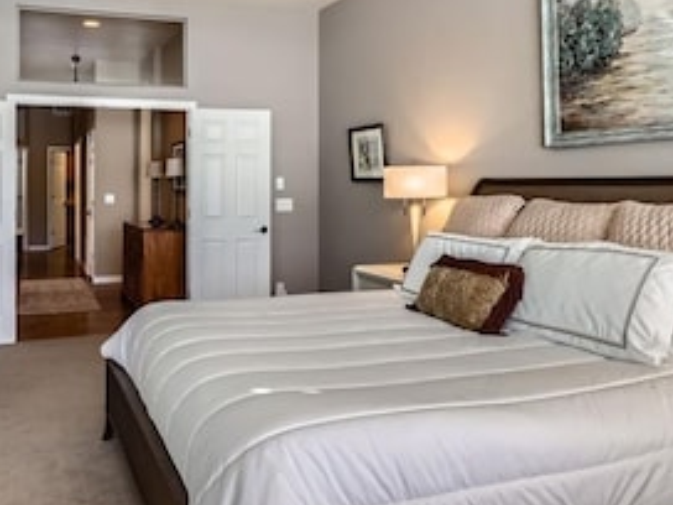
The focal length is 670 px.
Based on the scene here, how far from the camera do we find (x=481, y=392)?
194cm

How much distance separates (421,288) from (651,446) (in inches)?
50.2

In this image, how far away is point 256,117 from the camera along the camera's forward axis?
5843 millimetres

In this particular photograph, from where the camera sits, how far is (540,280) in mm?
2692

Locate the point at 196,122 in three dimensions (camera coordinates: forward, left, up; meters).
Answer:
(5.56, 1.23, 1.13)

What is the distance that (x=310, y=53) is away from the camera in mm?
6110

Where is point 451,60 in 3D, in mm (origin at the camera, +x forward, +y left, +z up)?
(4388, -708, 1255)

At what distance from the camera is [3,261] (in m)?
5.02

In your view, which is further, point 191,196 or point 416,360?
point 191,196

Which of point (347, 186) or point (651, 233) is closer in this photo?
point (651, 233)

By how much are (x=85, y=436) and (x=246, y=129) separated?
10.6 feet

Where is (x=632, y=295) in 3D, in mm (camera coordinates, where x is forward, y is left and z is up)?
(2391, -932, -124)

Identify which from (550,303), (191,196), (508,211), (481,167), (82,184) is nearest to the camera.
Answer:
(550,303)

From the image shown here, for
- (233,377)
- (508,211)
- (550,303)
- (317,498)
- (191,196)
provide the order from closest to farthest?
(317,498)
(233,377)
(550,303)
(508,211)
(191,196)

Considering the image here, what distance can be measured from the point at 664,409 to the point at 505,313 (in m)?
0.73

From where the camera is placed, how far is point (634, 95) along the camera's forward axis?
3233mm

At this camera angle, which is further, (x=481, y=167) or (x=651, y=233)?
(x=481, y=167)

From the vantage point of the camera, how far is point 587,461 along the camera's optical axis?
1890 millimetres

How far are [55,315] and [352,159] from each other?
3.28 metres

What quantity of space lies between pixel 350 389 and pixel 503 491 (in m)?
0.43

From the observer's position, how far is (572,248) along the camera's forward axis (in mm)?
2728

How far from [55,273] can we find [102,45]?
3874 millimetres

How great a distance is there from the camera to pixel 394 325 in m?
2.77
